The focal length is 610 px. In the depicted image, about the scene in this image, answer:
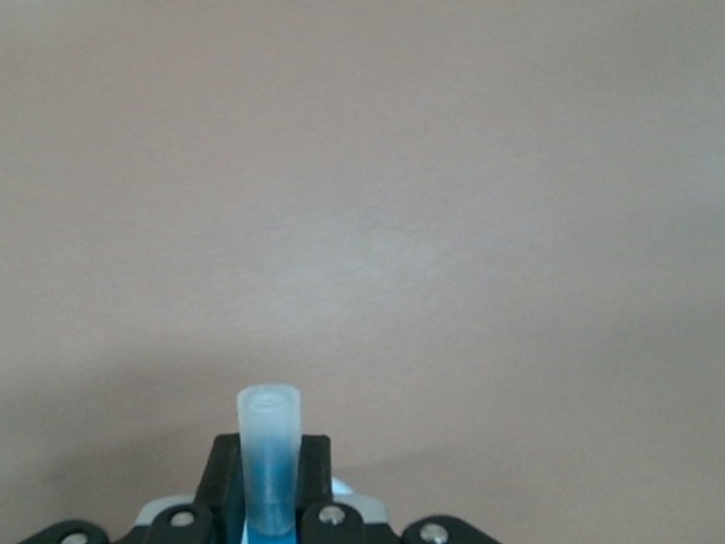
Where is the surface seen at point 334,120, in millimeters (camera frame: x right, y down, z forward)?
(-19, -99, 391)

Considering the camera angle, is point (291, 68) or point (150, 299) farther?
point (291, 68)

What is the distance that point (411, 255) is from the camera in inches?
15.44

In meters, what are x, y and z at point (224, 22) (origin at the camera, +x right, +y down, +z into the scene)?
(-0.090, -0.162, 0.383)

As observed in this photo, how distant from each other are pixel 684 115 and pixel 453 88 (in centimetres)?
16.8

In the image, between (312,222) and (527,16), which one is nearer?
(312,222)

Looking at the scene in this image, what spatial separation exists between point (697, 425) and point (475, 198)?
0.207 meters

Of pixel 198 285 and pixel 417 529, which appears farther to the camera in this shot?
pixel 198 285

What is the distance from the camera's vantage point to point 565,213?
415mm

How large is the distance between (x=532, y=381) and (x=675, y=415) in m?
0.100

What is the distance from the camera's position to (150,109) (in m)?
0.369

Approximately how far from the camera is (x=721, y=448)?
420 millimetres

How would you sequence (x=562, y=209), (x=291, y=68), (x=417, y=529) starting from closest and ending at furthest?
(x=417, y=529), (x=291, y=68), (x=562, y=209)

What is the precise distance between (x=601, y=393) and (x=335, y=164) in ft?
0.742

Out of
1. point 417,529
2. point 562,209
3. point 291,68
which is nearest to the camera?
point 417,529

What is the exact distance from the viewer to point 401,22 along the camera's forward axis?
40.6 cm

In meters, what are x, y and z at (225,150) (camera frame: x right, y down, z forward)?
(-0.086, -0.077, 0.376)

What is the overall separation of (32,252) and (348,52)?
0.773 feet

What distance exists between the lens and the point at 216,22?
38.2 cm

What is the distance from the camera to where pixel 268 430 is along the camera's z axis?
0.142 metres

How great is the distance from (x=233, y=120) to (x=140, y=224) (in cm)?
8.8

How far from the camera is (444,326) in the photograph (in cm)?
39.2

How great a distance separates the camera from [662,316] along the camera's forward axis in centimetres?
42.2
